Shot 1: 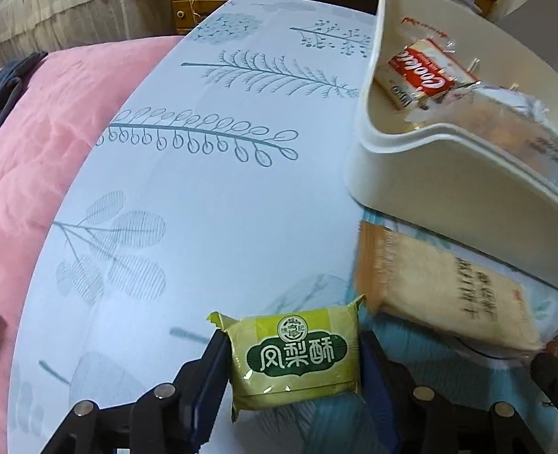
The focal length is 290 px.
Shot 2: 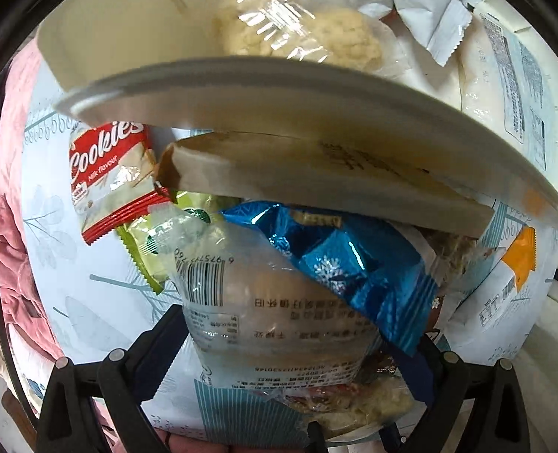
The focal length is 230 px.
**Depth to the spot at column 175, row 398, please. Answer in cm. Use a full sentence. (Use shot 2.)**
The spot at column 175, row 398 lies at roughly 16.0 cm from the camera.

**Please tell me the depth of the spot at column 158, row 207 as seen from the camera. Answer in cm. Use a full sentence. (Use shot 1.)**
In camera coordinates, the spot at column 158, row 207 has a depth of 16.8 cm.

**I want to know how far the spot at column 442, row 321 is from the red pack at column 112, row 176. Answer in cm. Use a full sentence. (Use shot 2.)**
The distance from the spot at column 442, row 321 to the red pack at column 112, row 176 is 21.7 cm.

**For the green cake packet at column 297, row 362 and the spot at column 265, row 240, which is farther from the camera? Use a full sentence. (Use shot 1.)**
Between the green cake packet at column 297, row 362 and the spot at column 265, row 240, the more distant from the lens is the spot at column 265, row 240.

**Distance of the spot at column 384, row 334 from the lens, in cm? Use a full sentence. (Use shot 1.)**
Along the camera's viewing axis, the spot at column 384, row 334 is 14.3 cm out.

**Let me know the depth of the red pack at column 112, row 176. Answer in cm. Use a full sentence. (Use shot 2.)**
The range from the camera to the red pack at column 112, row 176 is 9.0 cm.

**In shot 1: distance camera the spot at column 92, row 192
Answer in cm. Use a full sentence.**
From where the picture was taken, the spot at column 92, row 192 is about 17.2 cm away.

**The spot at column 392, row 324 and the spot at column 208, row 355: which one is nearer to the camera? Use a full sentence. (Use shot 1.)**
Between the spot at column 392, row 324 and the spot at column 208, row 355, the lens is nearest to the spot at column 208, row 355.

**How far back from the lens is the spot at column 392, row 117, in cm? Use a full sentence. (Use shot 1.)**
The z-distance from the camera to the spot at column 392, row 117 is 20.7 cm.

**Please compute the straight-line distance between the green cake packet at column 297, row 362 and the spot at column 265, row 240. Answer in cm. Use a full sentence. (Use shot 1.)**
Taking depth into account, the green cake packet at column 297, row 362 and the spot at column 265, row 240 are 7.8 cm apart.

